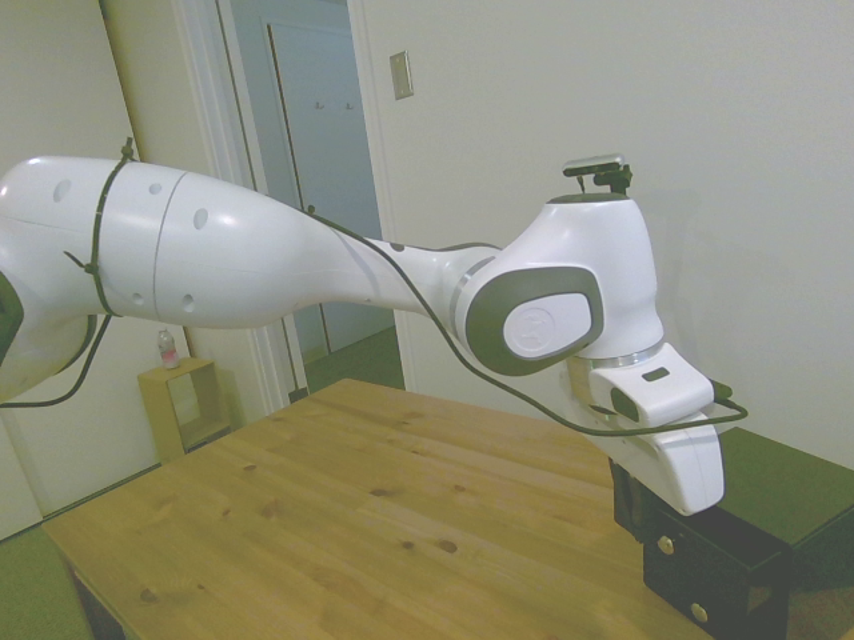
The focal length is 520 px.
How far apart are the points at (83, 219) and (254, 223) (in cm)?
9.8
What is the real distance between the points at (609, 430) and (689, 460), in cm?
9.9
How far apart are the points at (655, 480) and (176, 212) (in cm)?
41.4
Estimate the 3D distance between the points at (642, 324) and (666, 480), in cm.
12.6
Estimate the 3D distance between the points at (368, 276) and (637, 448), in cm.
27.8
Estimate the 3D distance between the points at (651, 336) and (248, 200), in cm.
32.7
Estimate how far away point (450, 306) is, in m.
0.440
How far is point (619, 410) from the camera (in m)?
0.423
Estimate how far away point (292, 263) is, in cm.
37.4
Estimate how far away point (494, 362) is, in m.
0.403
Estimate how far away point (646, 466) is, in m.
0.442
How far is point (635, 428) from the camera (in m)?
0.421
